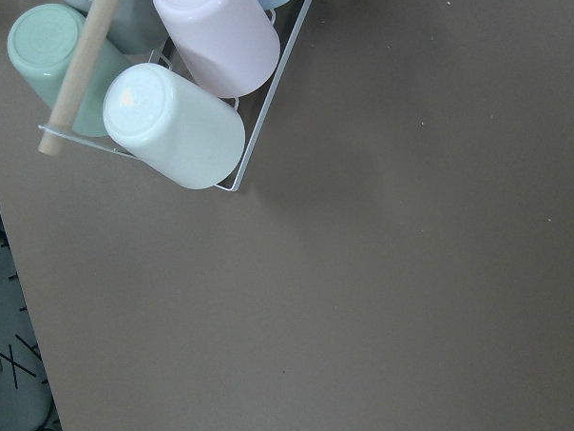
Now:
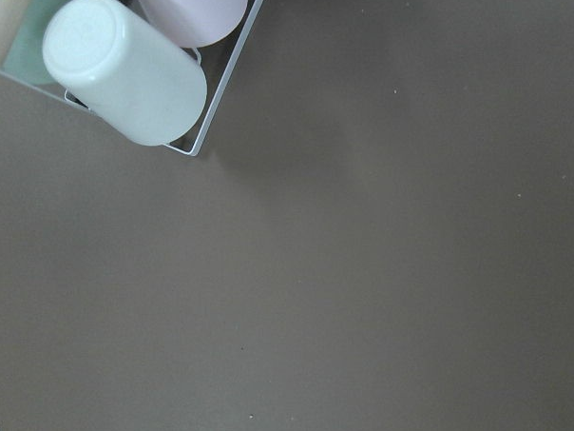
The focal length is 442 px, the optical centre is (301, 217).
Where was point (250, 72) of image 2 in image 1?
[284, 111]
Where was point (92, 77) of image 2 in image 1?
[146, 138]
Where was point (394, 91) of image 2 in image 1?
[422, 123]
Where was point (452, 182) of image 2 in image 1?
[482, 208]
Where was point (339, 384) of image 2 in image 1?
[378, 406]
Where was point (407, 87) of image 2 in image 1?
[434, 118]
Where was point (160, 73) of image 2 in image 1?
[204, 128]
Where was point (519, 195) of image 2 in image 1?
[550, 219]
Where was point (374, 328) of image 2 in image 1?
[411, 352]
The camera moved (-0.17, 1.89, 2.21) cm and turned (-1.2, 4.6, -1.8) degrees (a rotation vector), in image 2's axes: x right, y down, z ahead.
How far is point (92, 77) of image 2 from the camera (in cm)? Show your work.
In image 1: (146, 138)
Lens distortion: small
Corrected for the turn = (146, 138) rotated by (1.2, -4.6, 1.8) degrees = (107, 120)
Parallax in y = 120 - 77 = 43 px
Pixels from centre = 120 - 217 = -97 px
Depth = (focal length * move down - pixels from centre * move ahead) / parallax = (442 * 1.89 - (-97) * 2.21) / 43 = (835.38 - (-214.37)) / 43 = 1049.75 / 43 = 24.4 cm
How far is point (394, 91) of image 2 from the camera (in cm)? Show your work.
In image 1: (422, 123)
Lens distortion: small
Corrected for the turn = (422, 123) rotated by (1.2, -4.6, 1.8) degrees = (388, 118)
Parallax in y = 118 - 91 = 27 px
Pixels from centre = 118 - 217 = -99 px
Depth = (focal length * move down - pixels from centre * move ahead) / parallax = (442 * 1.89 - (-99) * 2.21) / 27 = (835.38 - (-218.79)) / 27 = 1054.17 / 27 = 39.0 cm
